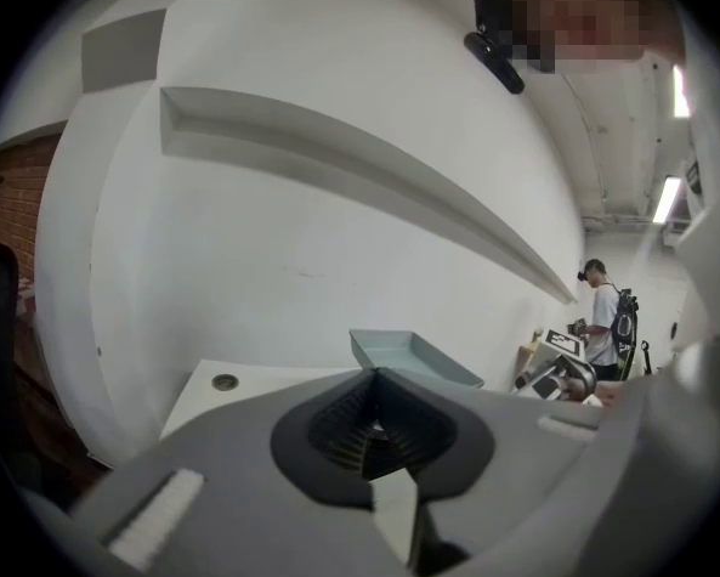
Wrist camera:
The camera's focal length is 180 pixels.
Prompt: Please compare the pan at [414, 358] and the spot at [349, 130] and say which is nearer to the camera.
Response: Looking at the pan at [414, 358] and the spot at [349, 130], the camera sits closer to the pan at [414, 358].

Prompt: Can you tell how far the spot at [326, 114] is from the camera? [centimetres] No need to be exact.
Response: The range from the camera to the spot at [326, 114] is 37 cm.

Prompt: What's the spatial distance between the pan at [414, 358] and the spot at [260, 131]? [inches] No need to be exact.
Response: The pan at [414, 358] and the spot at [260, 131] are 31 in apart.

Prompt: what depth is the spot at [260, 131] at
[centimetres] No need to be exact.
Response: The spot at [260, 131] is at a depth of 44 cm.

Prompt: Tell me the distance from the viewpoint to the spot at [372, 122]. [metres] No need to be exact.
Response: The estimated depth of the spot at [372, 122] from the camera is 0.42 m.

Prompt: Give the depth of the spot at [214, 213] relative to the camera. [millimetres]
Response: The spot at [214, 213] lies at roughly 447 mm from the camera.

